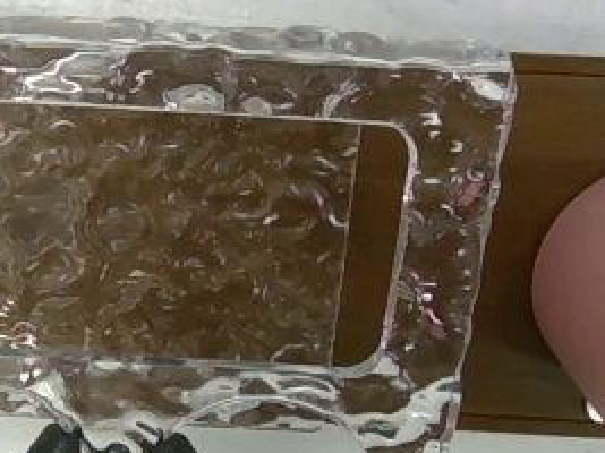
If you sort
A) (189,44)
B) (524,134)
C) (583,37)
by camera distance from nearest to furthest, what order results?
(189,44)
(524,134)
(583,37)

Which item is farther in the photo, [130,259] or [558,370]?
[558,370]

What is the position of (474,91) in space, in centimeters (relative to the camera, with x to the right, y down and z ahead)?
(2.2, -1.7, 12.5)

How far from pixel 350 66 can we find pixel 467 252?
0.101ft

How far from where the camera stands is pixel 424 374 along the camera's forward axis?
0.442 ft

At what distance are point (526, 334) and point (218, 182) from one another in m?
0.150

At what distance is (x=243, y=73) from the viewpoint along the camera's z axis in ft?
0.394

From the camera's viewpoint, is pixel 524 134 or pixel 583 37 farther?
pixel 583 37

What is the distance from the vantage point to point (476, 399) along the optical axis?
10.04 inches

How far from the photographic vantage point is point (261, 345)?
5.12 inches

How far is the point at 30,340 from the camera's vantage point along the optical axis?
0.125 metres

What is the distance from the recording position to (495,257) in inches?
9.70

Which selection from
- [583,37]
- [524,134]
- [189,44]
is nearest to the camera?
[189,44]

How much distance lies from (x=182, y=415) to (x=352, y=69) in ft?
0.178

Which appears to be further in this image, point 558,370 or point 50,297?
point 558,370

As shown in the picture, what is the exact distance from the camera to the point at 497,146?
5.03 inches

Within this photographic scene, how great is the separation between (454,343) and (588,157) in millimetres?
125

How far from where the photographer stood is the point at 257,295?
0.128m

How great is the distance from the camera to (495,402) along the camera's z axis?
0.255 metres

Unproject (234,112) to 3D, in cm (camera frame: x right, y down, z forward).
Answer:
(-0.9, -1.5, 12.1)

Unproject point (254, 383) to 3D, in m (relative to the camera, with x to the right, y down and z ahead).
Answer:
(-0.007, 0.023, 0.131)
